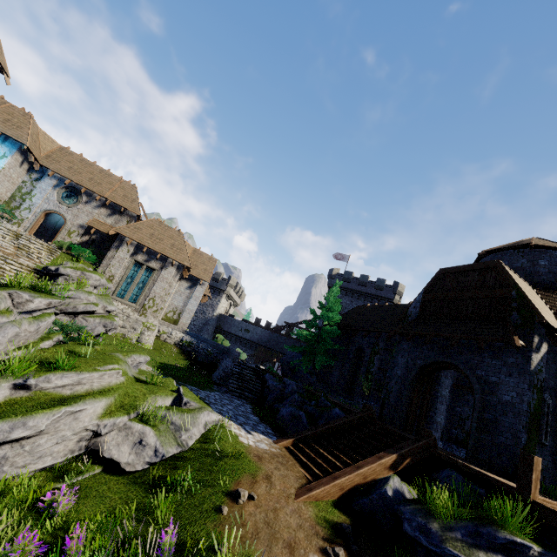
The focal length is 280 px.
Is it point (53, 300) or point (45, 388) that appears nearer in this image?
point (45, 388)

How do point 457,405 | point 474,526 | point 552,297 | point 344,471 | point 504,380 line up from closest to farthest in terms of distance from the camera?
point 474,526, point 344,471, point 504,380, point 552,297, point 457,405

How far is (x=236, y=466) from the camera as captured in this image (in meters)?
8.26

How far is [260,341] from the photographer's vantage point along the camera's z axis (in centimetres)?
4719

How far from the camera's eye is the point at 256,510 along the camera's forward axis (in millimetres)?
6973

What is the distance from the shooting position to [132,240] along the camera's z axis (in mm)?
24188

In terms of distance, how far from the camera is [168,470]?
7902mm

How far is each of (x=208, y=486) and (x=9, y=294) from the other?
30.3ft

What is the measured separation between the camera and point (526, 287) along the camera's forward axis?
13234 mm

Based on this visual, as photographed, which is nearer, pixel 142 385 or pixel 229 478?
pixel 229 478

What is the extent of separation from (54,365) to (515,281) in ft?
57.0

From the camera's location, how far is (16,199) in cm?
2373

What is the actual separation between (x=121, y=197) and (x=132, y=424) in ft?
82.6

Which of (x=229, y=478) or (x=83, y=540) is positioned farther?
(x=229, y=478)

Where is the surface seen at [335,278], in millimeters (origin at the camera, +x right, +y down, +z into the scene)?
(9364, 71, 45750)

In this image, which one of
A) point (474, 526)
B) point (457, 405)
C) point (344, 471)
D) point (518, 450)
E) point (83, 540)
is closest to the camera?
point (83, 540)

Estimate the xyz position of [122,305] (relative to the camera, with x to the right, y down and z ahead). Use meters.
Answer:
(-13.16, 2.24, 23.45)

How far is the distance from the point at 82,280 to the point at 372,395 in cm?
2126

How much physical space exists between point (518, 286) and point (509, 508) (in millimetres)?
8956

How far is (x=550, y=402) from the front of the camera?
10.9 m

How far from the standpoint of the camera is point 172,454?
8086 mm

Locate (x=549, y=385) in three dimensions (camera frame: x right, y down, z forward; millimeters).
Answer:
(10951, 4307, 11250)

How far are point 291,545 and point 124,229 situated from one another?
24635 millimetres
